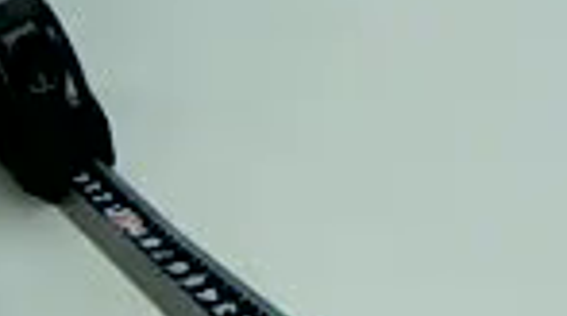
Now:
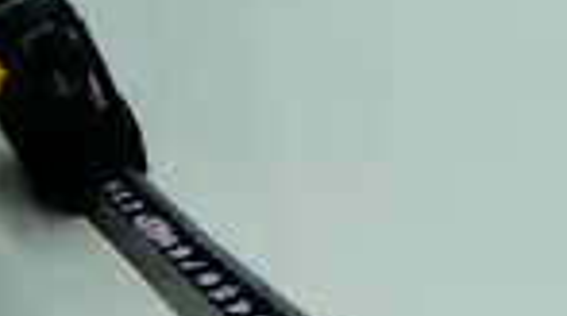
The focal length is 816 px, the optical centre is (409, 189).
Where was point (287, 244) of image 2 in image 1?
[247, 235]
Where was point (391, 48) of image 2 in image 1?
[341, 53]
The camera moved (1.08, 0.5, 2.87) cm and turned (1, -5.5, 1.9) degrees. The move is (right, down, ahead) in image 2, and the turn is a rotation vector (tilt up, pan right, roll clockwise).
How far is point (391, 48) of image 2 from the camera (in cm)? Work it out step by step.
Same point in image 1: (341, 53)
Lens distortion: small
With the camera's turn undone = (341, 53) rotated by (-1, 5.5, -1.9) degrees = (415, 69)
Parallax in x = 415 - 391 = 24 px
Pixels from centre = 415 - 409 = 6 px
Depth = (focal length * move right - pixels from centre * move ahead) / parallax = (816 * 1.08 - 6 * 2.87) / 24 = (881.28 - 17.22) / 24 = 864.06 / 24 = 36.0 cm
